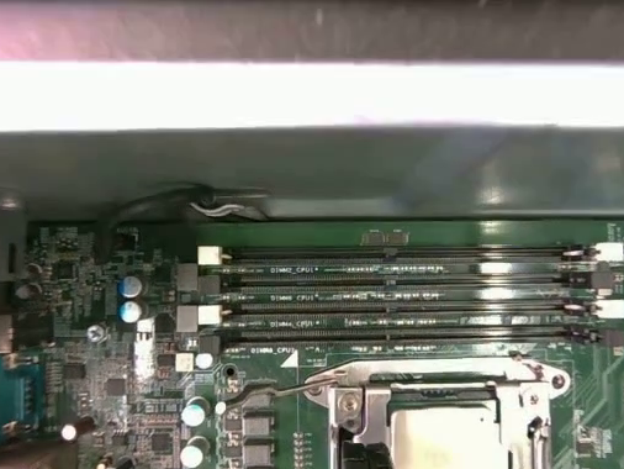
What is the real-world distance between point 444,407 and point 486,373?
0.022 meters

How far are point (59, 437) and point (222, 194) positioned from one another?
11.2cm

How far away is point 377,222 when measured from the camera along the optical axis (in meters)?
0.186

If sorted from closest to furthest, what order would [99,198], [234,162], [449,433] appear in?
[234,162] → [99,198] → [449,433]

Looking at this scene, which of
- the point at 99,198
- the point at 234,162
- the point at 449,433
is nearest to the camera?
the point at 234,162

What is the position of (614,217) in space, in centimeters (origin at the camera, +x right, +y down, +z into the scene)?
(11.7, -0.7, 18.3)

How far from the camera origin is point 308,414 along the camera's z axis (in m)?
0.182

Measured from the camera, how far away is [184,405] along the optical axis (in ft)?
0.599

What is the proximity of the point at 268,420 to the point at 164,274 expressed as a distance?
0.219 ft

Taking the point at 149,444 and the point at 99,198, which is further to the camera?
the point at 149,444

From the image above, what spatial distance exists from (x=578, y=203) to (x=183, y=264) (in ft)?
0.467

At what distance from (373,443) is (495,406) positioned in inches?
1.96

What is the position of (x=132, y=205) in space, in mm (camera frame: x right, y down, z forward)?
(-52, -8, 145)

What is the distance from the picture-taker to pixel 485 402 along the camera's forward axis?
0.175m

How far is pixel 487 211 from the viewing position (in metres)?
0.179

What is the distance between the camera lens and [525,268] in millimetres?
183

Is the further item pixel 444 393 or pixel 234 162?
pixel 444 393

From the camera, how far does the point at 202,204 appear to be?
0.162m

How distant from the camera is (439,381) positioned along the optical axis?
0.180 m

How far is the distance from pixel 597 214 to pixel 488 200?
0.179 ft

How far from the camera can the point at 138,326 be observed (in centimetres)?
18.6

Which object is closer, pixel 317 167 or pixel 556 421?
pixel 317 167

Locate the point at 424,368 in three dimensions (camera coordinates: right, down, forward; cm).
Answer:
(4.3, 5.1, 18.1)
